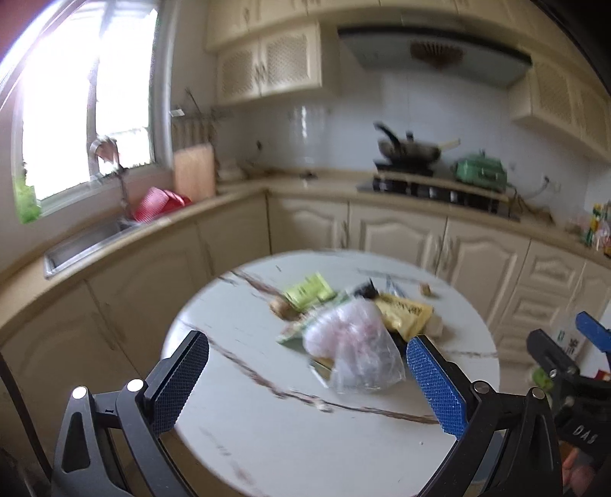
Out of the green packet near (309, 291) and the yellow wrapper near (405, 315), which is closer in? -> yellow wrapper
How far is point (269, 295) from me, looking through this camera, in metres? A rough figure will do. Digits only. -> 0.48
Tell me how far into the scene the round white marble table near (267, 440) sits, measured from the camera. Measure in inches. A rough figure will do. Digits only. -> 9
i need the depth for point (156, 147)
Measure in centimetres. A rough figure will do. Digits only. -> 110
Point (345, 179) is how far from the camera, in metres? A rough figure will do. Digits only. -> 1.32
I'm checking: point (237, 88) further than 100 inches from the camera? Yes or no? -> no
